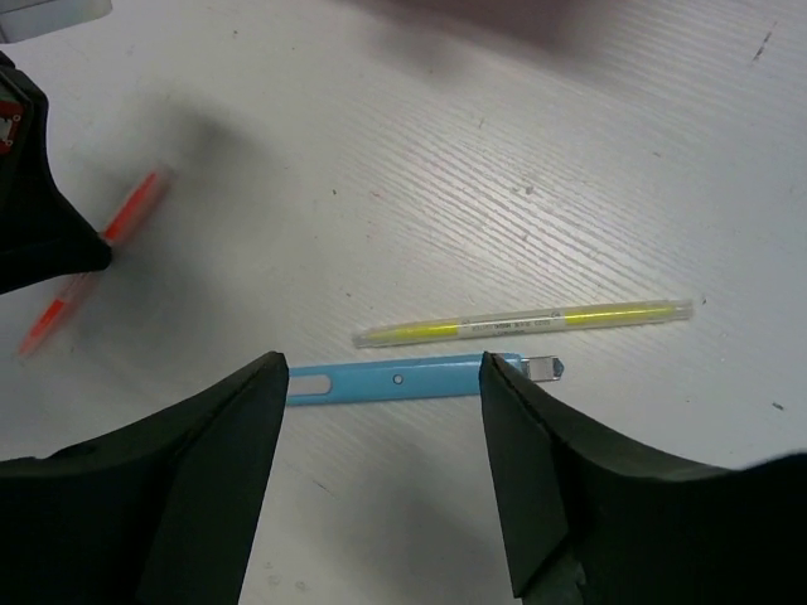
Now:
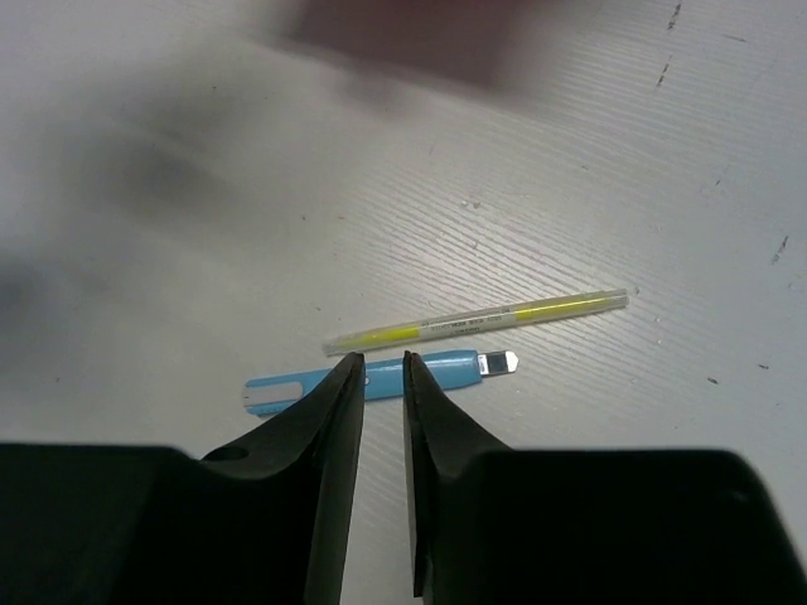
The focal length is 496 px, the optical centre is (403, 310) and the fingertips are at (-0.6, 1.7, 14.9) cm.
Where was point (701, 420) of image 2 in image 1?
[760, 447]
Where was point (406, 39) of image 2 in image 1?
out of view
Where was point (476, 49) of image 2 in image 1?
[540, 1]
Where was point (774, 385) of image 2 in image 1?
out of view
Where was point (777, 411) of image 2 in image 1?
out of view
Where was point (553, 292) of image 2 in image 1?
[609, 295]
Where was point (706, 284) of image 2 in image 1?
[784, 299]
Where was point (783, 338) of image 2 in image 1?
out of view
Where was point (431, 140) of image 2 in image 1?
[482, 110]
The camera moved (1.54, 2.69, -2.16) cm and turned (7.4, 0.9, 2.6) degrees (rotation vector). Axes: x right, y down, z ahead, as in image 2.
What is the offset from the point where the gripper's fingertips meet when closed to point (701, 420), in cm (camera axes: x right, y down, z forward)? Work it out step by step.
Same point in image 1: (760, 447)
Lens distortion: small
Corrected for the turn = (760, 447) rotated by (-7.4, -0.9, -2.6) degrees = (771, 500)
Disparity in y = 500 - 420 = 80 px
Pixels from centre = 500 - 310 = 190 px
Depth = (focal length * move down - pixels from centre * move ahead) / disparity = (496 * 2.69 - 190 * (-2.16)) / 80 = (1334.24 - (-410.4)) / 80 = 1744.64 / 80 = 21.8 cm
Right of the camera: about 13.3 cm
Down from the camera: about 4.9 cm
Offset = (right, down, depth) - fingertips = (13.3, 4.9, 21.8) - (-0.6, 1.7, 14.9) = (13.9, 3.2, 6.9) cm
Would the fingertips close on that exact spot? no
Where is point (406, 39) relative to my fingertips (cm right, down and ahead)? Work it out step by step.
Same point in image 1: out of view, so can't triangulate
Depth by eye: about 28.6 cm
Right of the camera: about 0.2 cm
Down from the camera: about -15.8 cm
Offset = (right, down, depth) - fingertips = (0.2, -15.8, 28.6) - (-0.6, 1.7, 14.9) = (0.8, -17.5, 13.7) cm
Would the fingertips close on that exact spot? no
